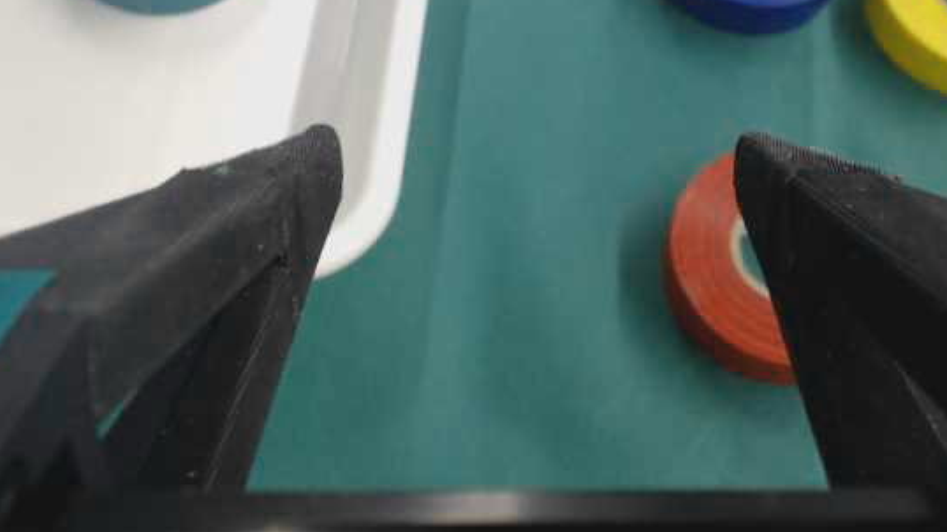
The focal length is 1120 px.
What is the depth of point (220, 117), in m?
0.365
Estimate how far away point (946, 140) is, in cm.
39.2
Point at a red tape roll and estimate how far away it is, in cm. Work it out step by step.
Pixel: (719, 303)
Opposite edges: (688, 184), (742, 374)
Apparent span = √((742 − 688)² + (374 − 184)²) = 198 px
True span ≈ 5.9 cm
Distance = focal length × true span ÷ apparent span = 1120 × 5.9 ÷ 198 = 33.4 cm
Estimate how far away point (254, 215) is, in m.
0.124
